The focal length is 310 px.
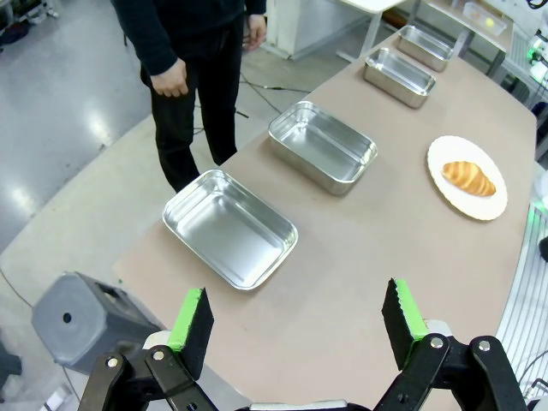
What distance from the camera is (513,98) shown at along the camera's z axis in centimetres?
82.7

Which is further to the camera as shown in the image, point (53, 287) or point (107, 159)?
point (107, 159)

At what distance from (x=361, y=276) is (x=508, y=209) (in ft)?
1.400

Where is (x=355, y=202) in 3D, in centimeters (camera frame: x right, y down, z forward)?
(14.7, -1.4, 55.0)

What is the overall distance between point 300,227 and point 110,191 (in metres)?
1.421

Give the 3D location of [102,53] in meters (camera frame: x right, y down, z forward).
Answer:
(-1.492, -1.358, 2.165)

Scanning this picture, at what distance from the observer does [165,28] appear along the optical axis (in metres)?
0.679

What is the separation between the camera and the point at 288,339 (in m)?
0.426

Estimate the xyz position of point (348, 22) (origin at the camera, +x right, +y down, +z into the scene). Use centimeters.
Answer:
(65.7, -167.7, 238.0)

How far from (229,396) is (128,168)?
1.310 m

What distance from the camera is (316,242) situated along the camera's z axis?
50.6 centimetres

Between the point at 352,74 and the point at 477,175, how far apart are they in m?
0.408

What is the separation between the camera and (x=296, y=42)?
2.054 meters

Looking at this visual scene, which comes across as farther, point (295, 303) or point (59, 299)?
point (59, 299)

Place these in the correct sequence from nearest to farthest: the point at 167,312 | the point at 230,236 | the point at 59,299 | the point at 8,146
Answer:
the point at 167,312, the point at 230,236, the point at 59,299, the point at 8,146

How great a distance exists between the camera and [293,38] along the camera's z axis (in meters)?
2.017

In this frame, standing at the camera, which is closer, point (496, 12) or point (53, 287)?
point (53, 287)

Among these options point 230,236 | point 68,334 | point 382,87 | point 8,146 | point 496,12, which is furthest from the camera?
point 8,146

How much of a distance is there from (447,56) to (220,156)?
109.4 cm

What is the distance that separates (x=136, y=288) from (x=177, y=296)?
69mm

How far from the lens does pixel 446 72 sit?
0.826m

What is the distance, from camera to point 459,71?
0.843 meters

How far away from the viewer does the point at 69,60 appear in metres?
2.125
